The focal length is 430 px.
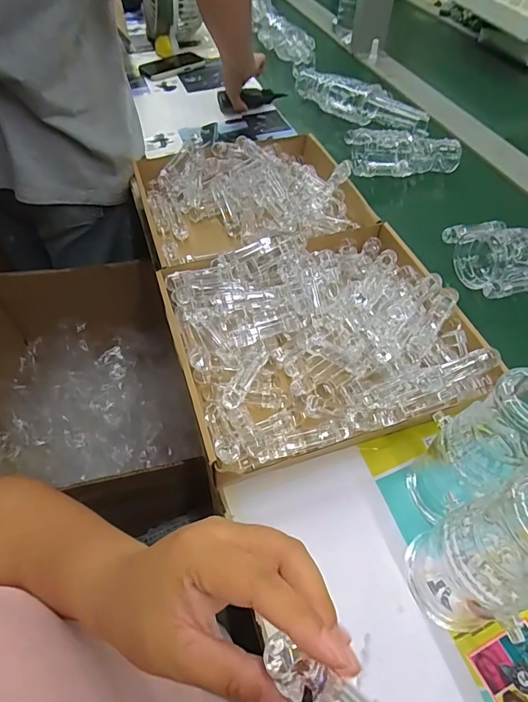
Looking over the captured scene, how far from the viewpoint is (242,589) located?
17.8cm

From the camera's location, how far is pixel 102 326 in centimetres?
93.5

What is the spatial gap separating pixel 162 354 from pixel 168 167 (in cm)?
37.4

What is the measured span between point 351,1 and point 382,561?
53.67 inches

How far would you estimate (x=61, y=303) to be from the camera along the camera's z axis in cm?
83.3

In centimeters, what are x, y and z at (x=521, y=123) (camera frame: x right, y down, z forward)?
(71.1, -62.6, 122.9)

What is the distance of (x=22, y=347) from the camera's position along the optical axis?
35.23 inches

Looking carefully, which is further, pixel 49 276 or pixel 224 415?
pixel 49 276

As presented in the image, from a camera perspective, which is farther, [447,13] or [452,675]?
[447,13]

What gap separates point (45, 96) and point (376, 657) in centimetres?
75.6

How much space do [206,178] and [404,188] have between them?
14.23 inches

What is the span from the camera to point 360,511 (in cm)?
40.8

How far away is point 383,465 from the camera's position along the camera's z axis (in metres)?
0.435

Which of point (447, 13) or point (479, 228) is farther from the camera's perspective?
point (447, 13)

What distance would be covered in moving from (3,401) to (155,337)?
1.018 feet

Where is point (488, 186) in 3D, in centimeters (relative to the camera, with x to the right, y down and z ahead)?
(39.8, -29.1, 78.5)

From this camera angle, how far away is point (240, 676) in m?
0.180

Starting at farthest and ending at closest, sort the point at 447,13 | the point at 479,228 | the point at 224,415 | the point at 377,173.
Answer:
1. the point at 447,13
2. the point at 377,173
3. the point at 479,228
4. the point at 224,415

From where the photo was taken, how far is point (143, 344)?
916 millimetres

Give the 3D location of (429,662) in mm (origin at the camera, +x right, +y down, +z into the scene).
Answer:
(131, 248, 335)

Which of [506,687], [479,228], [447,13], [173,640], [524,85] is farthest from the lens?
[447,13]

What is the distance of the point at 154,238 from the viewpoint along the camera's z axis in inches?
25.19

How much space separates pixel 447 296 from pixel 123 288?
0.590 metres
